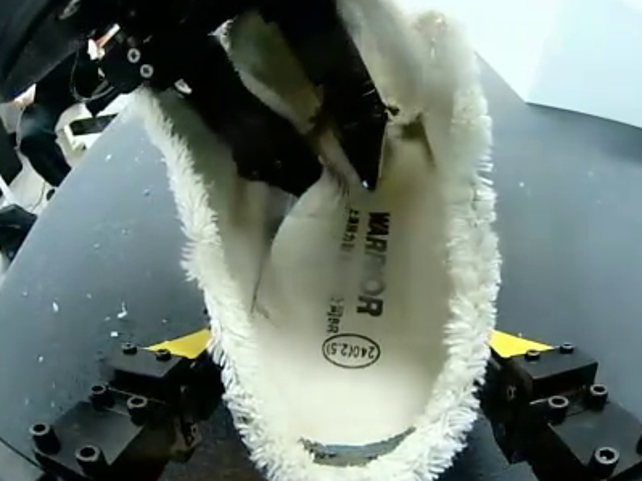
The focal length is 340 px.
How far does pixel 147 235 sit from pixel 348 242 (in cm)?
10.7

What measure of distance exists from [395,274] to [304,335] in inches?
1.40

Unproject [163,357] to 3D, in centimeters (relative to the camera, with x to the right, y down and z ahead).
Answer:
(-4.1, 3.1, 7.8)

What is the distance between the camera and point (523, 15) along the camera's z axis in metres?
0.238

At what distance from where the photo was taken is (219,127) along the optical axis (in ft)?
0.377

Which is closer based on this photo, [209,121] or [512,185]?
[209,121]

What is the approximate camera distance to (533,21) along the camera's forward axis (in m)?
0.225

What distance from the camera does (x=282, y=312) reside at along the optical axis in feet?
0.355

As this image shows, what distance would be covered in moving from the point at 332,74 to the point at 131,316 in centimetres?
12.7

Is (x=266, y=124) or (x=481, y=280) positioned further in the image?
(x=266, y=124)

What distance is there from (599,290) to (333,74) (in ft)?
0.535

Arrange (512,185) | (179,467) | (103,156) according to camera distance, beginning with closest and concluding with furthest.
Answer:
(179,467) → (512,185) → (103,156)

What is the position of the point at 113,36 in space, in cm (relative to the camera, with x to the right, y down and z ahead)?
(-7.0, -6.3, 8.0)

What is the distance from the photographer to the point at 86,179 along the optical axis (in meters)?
0.194

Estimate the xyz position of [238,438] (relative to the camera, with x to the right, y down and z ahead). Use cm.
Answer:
(-2.9, 6.8, 10.0)

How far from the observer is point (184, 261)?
0.149 meters

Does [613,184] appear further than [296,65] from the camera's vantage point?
Yes

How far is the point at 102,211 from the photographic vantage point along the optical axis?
172 mm

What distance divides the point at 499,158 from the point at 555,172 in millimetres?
46

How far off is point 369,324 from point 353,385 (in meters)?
0.021

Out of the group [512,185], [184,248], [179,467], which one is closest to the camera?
[179,467]

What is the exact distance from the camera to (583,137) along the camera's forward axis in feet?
0.749

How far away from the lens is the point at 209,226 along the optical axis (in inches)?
3.76
